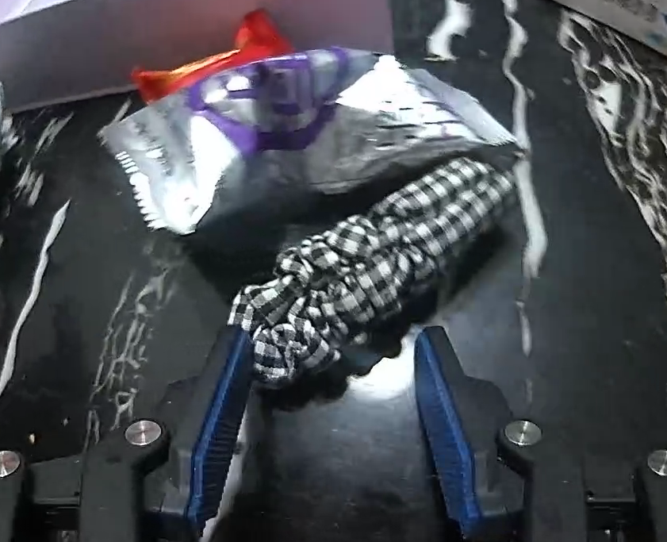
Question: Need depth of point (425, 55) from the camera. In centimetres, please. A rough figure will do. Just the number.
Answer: 20

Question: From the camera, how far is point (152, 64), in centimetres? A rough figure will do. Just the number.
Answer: 20

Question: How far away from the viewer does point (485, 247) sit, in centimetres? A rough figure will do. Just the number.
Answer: 15

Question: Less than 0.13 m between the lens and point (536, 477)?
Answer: yes

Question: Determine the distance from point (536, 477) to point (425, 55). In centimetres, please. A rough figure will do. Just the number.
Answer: 18

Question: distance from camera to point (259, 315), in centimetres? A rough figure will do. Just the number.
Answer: 13

